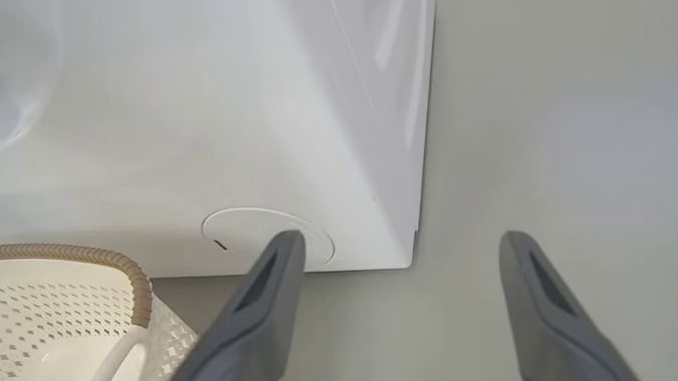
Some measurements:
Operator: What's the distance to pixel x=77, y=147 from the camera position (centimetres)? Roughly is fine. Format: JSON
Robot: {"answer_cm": 32}
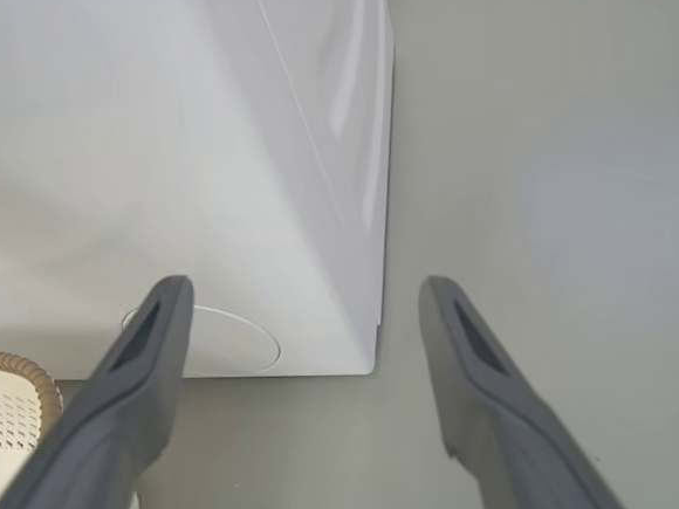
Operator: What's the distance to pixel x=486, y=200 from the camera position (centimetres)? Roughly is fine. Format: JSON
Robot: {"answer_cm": 48}
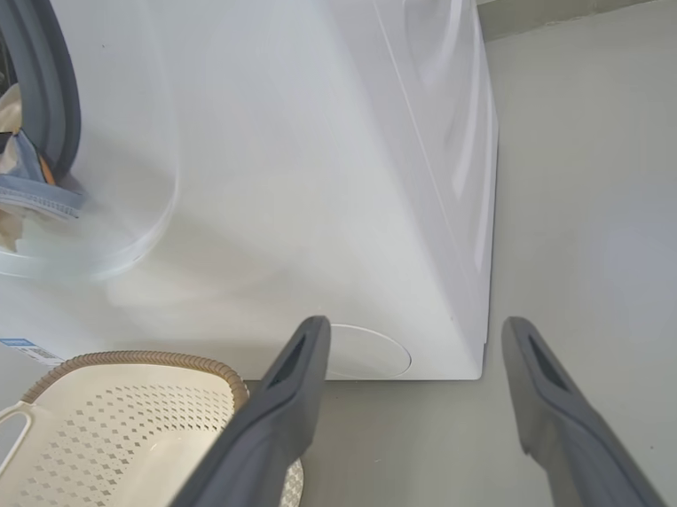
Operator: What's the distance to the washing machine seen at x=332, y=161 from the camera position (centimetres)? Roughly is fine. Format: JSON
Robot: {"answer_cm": 21}
